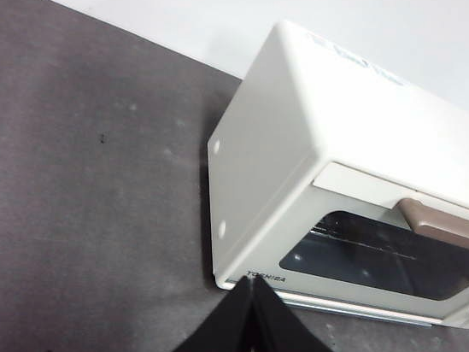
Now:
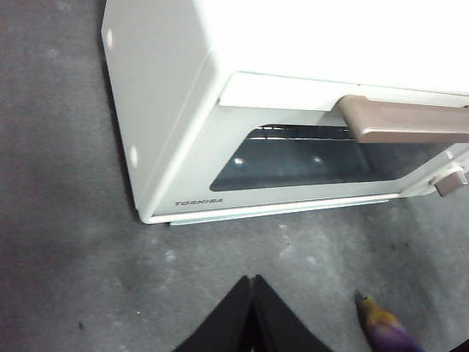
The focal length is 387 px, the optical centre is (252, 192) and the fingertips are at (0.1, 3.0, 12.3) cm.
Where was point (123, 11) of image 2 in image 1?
[236, 127]
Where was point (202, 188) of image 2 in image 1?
[273, 262]
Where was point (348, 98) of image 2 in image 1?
[407, 200]
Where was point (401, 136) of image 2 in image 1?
[450, 236]
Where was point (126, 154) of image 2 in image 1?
[213, 229]
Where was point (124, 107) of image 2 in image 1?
[217, 194]
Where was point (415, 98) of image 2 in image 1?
[461, 213]
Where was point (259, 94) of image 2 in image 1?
[342, 182]
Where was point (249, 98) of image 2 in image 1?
[334, 184]
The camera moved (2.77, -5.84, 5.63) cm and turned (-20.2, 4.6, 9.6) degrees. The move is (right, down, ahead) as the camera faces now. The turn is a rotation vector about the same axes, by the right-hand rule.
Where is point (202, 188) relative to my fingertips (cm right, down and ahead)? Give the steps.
Match in image 1: (273, 262)
Lens distortion: small
Corrected for the turn = (273, 262) rotated by (20.2, -4.6, -9.6) degrees = (242, 123)
Shift in y = 123 - 188 = -65 px
Pixels from centre = 123 - 192 = -69 px
Depth = (focal length × move down - pixels from centre × move ahead) / shift = (387 × (-5.84) - (-69) × 5.63) / (-65) = (-2260.08 - (-388.47)) / (-65) = -1871.61 / (-65) = 28.8 cm
Right of the camera = (x - centre x) × depth / focal length = (202 - 252) × 28.8 / 387 = -3.7 cm
Down from the camera = (y - centre y) × depth / focal length = (188 - 192) × 28.8 / 387 = -0.3 cm
Offset = (right, down, depth) - fingertips = (-3.7, -0.3, 28.8) - (0.1, 3.0, 12.3) = (-3.8, -3.3, 16.5) cm
Between the fingers? no
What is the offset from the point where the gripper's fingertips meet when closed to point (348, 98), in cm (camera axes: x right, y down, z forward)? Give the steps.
Match in image 1: (407, 200)
Lens distortion: small
Corrected for the turn = (407, 200) rotated by (20.2, -4.6, -9.6) degrees = (368, 36)
Shift in y = 36 - 98 = -62 px
Pixels from centre = 36 - 192 = -156 px
Depth = (focal length × move down - pixels from centre × move ahead) / shift = (387 × (-5.84) - (-156) × 5.63) / (-62) = (-2260.08 - (-878.28)) / (-62) = -1381.8 / (-62) = 22.3 cm
Right of the camera = (x - centre x) × depth / focal length = (348 - 252) × 22.3 / 387 = 5.5 cm
Down from the camera = (y - centre y) × depth / focal length = (98 - 192) × 22.3 / 387 = -5.4 cm
Offset = (right, down, depth) - fingertips = (5.5, -5.4, 22.3) - (0.1, 3.0, 12.3) = (5.4, -8.4, 10.0) cm
Between the fingers? no
